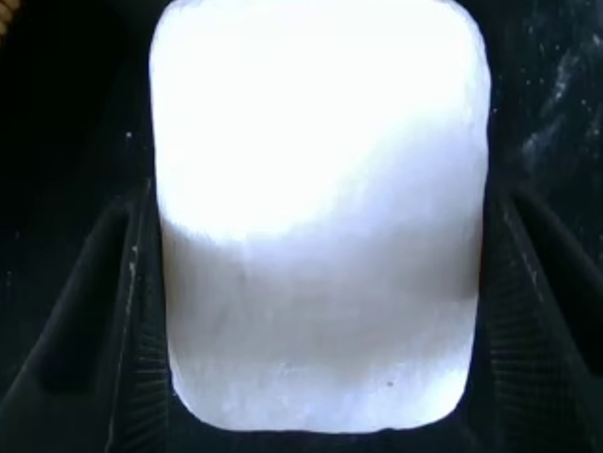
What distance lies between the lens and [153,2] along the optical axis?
118mm

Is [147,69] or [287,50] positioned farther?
[147,69]

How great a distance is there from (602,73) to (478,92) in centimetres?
4.1

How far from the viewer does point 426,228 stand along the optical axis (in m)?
0.104

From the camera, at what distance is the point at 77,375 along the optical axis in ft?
0.259

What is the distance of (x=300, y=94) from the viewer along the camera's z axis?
0.323ft

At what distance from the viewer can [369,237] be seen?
0.339 ft

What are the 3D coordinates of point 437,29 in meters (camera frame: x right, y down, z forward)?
(0.022, -0.032, 0.100)

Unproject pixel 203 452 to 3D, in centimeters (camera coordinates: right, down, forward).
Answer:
(-2.4, 5.4, 14.8)

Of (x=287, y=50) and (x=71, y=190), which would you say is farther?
(x=71, y=190)

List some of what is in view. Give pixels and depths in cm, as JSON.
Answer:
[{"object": "white block", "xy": [321, 199], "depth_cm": 10.1}]

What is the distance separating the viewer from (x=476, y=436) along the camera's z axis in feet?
0.492

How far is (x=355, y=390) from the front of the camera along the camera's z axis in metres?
0.112

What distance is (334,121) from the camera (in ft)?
0.326

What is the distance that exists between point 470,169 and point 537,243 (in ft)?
0.052

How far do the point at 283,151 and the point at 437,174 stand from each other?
0.026 meters

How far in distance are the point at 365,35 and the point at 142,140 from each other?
5.3cm
